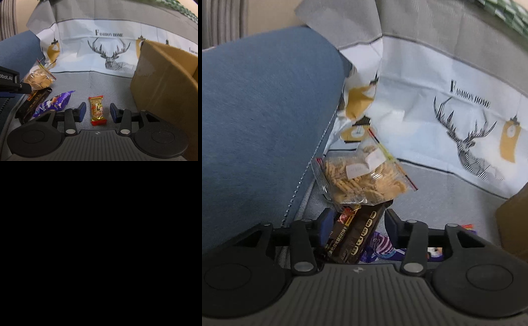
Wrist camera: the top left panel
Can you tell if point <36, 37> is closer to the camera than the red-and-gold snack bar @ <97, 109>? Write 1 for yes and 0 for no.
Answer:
0
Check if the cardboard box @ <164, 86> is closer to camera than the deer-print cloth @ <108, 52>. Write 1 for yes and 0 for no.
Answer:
1
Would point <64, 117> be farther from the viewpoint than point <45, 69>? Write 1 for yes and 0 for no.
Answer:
0
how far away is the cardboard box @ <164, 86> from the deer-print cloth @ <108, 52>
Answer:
~0.324 metres
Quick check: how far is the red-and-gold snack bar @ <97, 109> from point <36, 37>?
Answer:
~0.329 metres
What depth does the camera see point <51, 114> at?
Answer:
~0.078 metres
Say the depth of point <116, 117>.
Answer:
~0.091 metres
